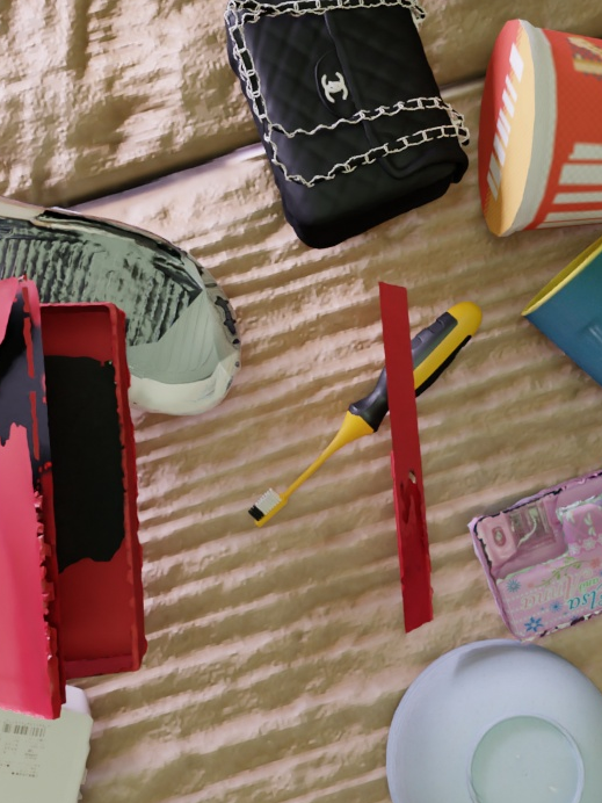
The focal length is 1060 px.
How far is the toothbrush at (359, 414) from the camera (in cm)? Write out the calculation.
Opposite edges: (474, 303), (262, 526)
Physical span across the line of sight ≈ 19.5 cm
Span in the image = √((474 − 262)² + (526 − 303)²) = 308 px
Depth = focal length × physical span ÷ span in the image = 1060 × 19.5 ÷ 308 = 67.1 cm
